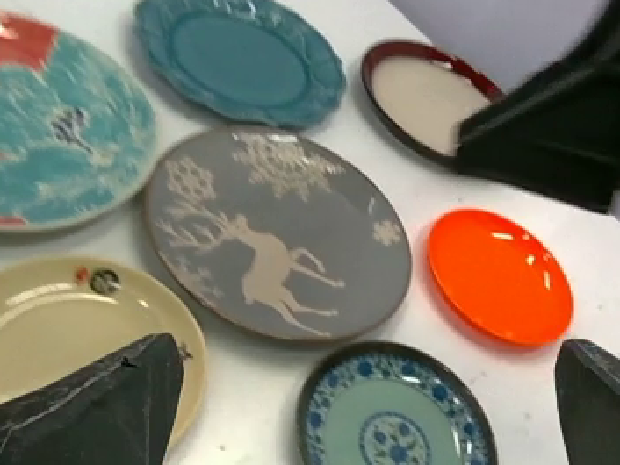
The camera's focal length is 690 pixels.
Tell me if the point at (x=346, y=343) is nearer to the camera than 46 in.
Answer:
Yes
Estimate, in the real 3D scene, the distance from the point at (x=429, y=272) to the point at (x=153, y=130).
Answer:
10.0 in
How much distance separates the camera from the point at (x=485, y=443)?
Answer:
Maybe 18.8 in.
